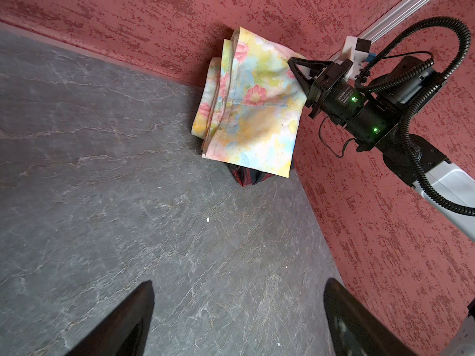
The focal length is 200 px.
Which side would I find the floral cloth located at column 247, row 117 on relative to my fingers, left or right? right
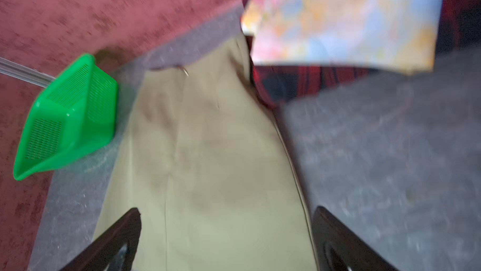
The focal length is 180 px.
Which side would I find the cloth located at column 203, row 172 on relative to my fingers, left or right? left
